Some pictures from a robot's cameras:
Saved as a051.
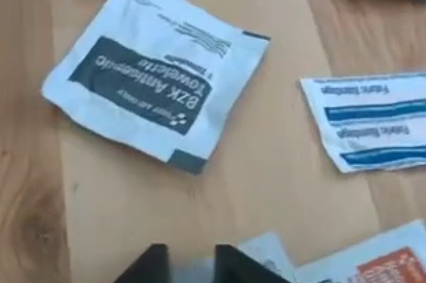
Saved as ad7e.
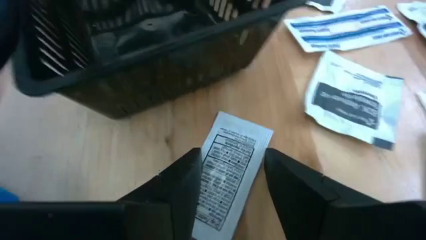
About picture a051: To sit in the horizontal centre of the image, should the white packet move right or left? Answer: Right
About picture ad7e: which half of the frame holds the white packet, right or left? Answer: Right
